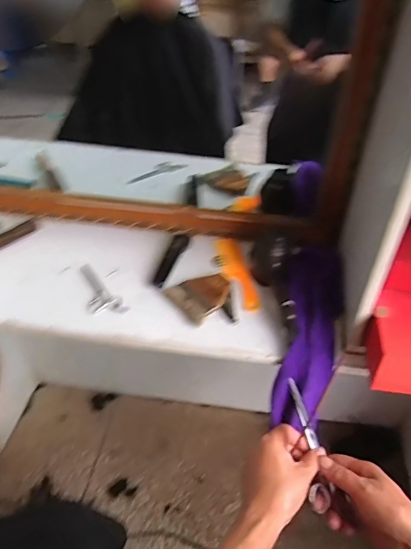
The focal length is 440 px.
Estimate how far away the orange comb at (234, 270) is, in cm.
96.8
